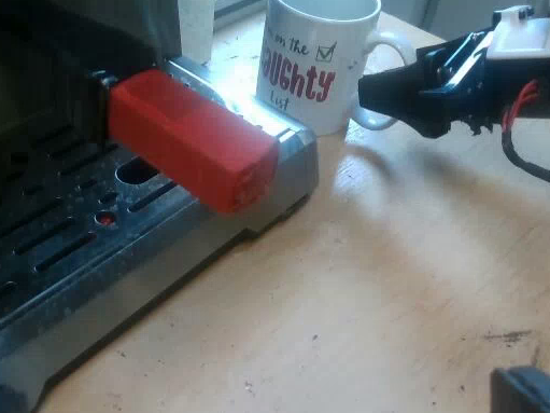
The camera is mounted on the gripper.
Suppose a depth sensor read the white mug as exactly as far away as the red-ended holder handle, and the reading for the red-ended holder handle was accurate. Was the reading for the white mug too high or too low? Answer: too low
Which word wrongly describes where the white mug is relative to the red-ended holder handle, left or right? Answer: left
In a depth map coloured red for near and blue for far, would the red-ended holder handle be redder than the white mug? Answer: yes
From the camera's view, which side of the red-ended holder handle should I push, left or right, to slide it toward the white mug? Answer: left
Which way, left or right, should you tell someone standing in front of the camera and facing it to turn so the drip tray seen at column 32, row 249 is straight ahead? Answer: right
